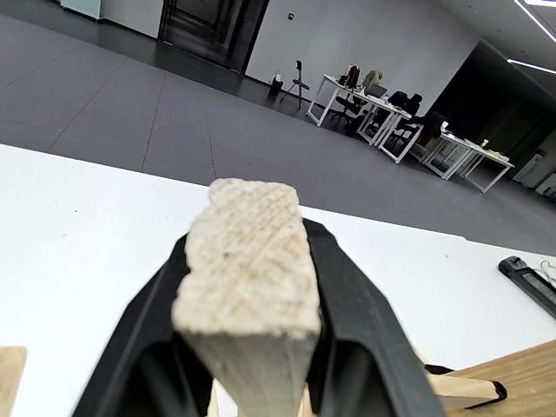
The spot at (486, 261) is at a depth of 69 cm.
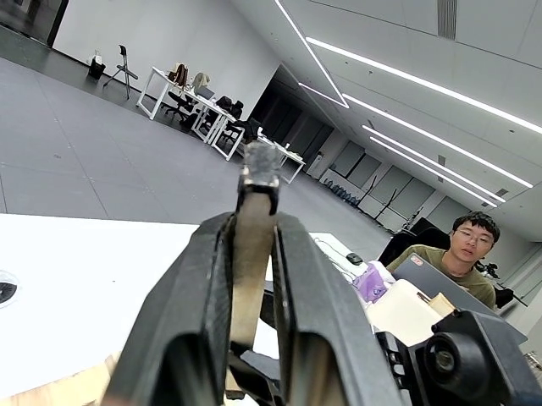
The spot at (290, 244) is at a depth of 7 cm.
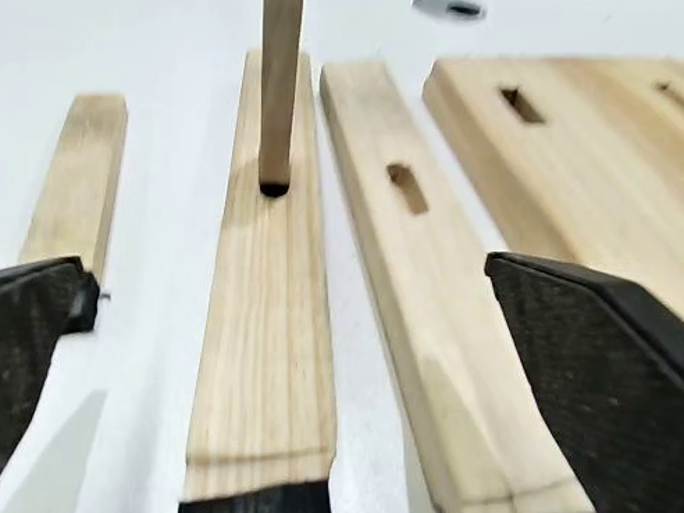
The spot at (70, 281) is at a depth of 9 cm.
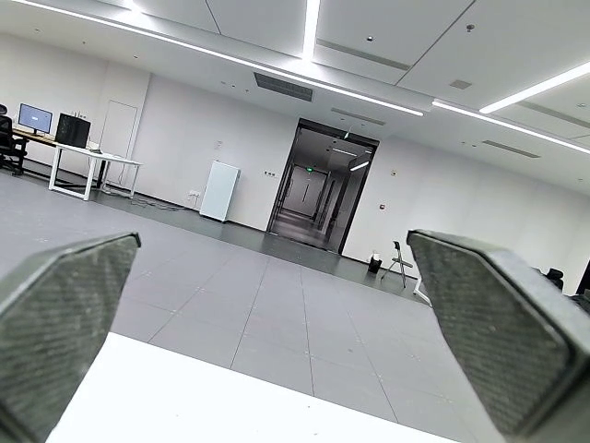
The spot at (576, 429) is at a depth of 5 cm.
